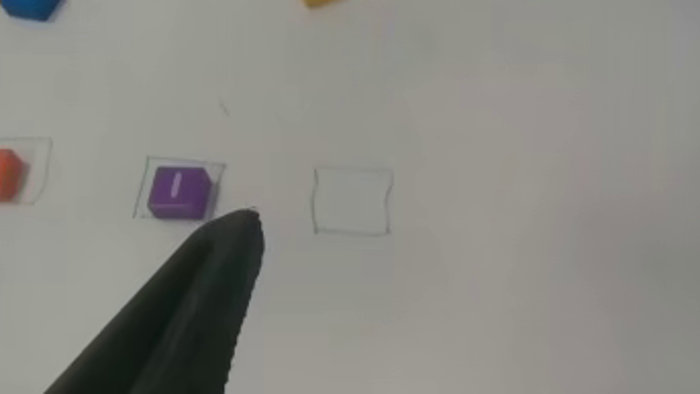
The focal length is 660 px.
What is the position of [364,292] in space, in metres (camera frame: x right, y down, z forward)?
(0.009, 0.057, 0.393)

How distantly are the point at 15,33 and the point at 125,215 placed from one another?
189mm

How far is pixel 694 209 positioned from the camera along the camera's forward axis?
0.395 m

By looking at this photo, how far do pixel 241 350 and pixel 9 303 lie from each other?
0.142m

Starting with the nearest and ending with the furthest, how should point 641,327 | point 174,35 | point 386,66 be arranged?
point 641,327
point 386,66
point 174,35

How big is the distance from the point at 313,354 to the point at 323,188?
11.0 centimetres

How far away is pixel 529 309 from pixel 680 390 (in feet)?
0.315

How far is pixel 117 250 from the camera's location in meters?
0.427

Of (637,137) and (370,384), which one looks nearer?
(370,384)

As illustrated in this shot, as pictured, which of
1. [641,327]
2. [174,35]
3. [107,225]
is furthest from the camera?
[174,35]

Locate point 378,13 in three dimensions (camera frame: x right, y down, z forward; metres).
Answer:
(0.024, -0.136, 0.513)

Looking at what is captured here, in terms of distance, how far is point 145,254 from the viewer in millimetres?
423

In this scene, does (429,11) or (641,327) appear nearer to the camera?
(641,327)

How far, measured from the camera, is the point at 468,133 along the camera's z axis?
44.6 centimetres

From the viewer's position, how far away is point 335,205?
1.402 ft

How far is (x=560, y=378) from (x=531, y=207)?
11.3 centimetres

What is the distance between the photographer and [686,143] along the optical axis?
16.61 inches

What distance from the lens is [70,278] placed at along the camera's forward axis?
42.0cm

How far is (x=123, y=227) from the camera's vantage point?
0.435 metres

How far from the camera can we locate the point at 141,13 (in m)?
0.533

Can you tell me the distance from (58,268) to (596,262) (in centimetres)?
32.4

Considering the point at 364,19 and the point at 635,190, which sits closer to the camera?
the point at 635,190

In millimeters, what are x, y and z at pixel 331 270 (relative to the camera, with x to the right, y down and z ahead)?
(-10, 45, 404)
